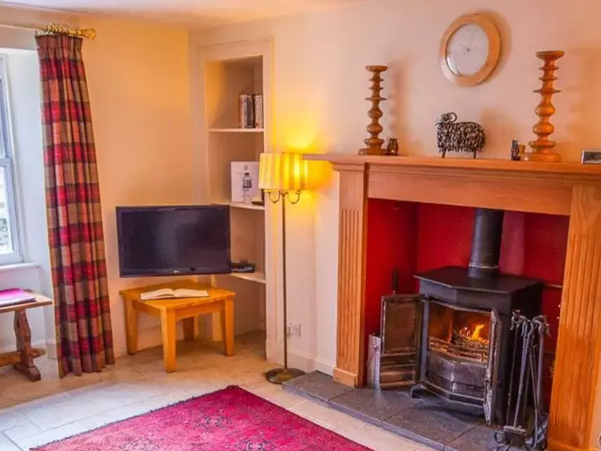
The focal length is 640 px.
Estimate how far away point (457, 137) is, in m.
3.26
